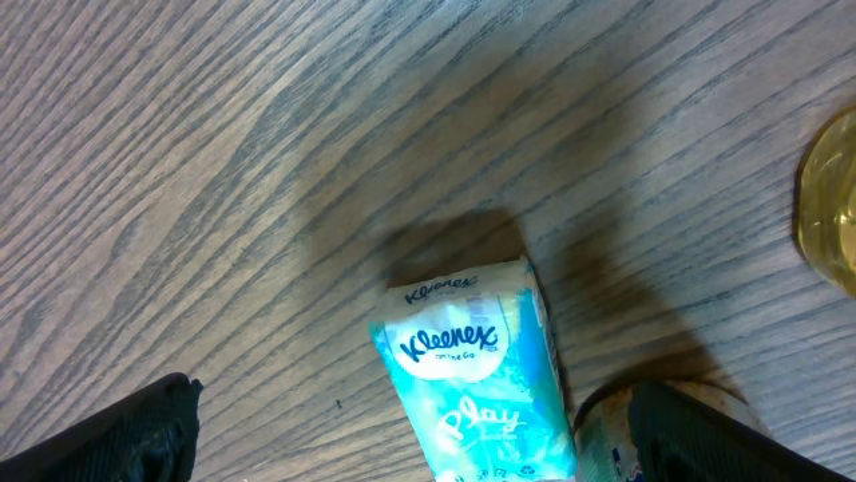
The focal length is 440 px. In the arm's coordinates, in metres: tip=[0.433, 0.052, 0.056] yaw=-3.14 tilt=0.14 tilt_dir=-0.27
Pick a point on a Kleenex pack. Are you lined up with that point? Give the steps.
Kleenex pack: at (459, 332)
Going straight down, the gripper lands at: (440, 309)
Offset right in the image: about 0.006 m
Offset up in the image: about -0.006 m
Image right, in the arm's axes = (cos(yaw), sin(yaw)) = (cos(-3.14), sin(-3.14)) = (-1.000, -0.002)
Image up, in the arm's axes = (-sin(yaw), cos(yaw)) = (0.002, -1.000)
Move = offset right * image right + offset up * image up = 0.006 * (-1.000, -0.002) + (-0.006) * (0.002, -1.000) = (-0.006, 0.006) m
Target = tip + move = (0.433, 0.052) + (-0.006, 0.006) = (0.427, 0.058) m
Distance to move = sqrt((-0.006)^2 + 0.006^2) = 0.008 m
Lined up (within 0.02 m)? 0.008 < 0.02, so yes
